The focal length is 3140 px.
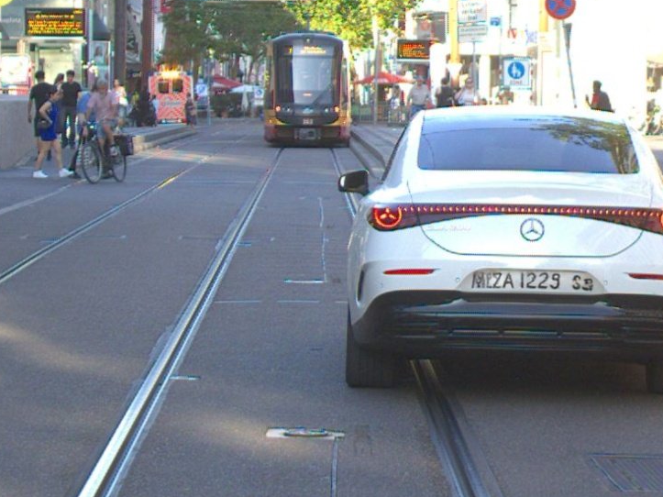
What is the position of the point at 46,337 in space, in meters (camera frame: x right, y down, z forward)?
(-1.76, 0.55, 19.46)

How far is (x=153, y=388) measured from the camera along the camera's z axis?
53.4ft

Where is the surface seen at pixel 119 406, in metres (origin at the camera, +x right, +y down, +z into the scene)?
(-1.03, 0.76, 15.34)

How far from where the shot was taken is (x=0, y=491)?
12.0 m

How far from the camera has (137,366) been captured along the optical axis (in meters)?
17.5

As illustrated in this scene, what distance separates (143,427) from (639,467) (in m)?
2.44

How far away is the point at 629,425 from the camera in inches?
581

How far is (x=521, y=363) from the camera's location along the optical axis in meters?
15.0

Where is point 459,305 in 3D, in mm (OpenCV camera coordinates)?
(610, 270, 14901)

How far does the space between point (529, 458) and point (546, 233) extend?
5.87 feet

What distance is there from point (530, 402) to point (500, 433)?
115cm

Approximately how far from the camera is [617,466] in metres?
13.3

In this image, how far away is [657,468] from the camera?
1327 cm

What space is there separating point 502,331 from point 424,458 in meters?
1.85

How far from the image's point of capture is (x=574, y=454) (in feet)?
44.1

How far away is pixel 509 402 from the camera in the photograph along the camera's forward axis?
15.8m

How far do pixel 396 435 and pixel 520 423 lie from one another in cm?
85
